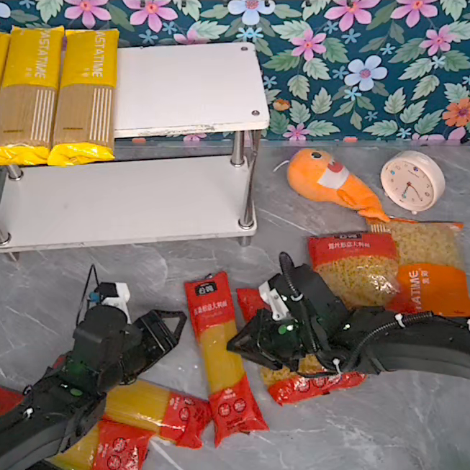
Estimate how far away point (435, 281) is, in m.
0.963
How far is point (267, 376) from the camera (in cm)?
87.4
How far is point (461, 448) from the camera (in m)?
0.826
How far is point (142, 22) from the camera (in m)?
1.026
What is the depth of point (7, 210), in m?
1.051
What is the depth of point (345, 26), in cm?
103.6
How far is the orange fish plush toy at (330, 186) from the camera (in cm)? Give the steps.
Actual span ≈ 19.9 cm
Edges: (290, 156), (370, 216)
Apparent span = √((370 − 290)² + (216 − 156)²) = 100 px
Focal length ≈ 530 px
Distance from the camera = focal length × actual span / apparent span = 530 × 19.9 / 100 = 105.5 cm
